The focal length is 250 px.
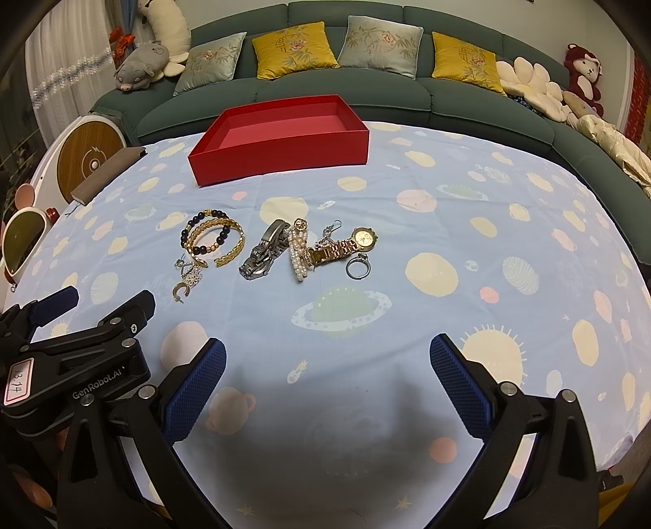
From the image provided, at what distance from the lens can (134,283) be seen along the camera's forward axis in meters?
0.206

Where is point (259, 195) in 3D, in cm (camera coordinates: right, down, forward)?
(-7.9, -8.1, 28.2)

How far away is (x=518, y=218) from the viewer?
9.75 inches

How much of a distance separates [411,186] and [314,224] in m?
0.135

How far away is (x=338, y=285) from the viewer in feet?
0.651

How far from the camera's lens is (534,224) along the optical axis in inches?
9.51

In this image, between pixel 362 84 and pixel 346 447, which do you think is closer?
pixel 346 447

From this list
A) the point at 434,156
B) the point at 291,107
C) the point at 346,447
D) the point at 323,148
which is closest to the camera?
the point at 346,447

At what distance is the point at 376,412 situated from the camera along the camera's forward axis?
13.5 centimetres

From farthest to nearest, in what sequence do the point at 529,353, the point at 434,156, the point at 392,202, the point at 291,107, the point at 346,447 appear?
the point at 291,107 > the point at 434,156 > the point at 392,202 > the point at 529,353 > the point at 346,447

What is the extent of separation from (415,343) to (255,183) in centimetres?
26.1

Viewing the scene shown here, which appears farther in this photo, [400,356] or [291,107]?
[291,107]

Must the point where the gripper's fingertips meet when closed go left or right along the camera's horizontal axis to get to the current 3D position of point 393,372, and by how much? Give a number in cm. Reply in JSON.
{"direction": "right", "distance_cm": 4.4}

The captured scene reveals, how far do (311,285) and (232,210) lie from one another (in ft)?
0.462

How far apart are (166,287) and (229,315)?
0.261ft

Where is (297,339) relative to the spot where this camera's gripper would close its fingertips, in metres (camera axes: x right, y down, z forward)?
(-0.021, 0.017, 0.041)

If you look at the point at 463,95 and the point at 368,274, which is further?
the point at 463,95

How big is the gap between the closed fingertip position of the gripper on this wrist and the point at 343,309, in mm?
57

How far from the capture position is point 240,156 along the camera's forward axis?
0.285 metres

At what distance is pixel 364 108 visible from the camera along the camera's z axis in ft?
2.662

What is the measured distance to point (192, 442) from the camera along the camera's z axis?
0.390 ft

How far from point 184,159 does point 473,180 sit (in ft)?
1.583

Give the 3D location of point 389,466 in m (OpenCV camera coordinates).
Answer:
(0.039, 0.123, 0.111)

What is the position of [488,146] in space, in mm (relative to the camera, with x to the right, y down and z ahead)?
(329, -239, 388)

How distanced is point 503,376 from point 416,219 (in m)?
0.173

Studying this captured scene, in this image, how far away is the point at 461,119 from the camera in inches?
30.10

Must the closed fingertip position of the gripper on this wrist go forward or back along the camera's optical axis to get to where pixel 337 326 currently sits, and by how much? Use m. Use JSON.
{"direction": "forward", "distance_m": 0.047}
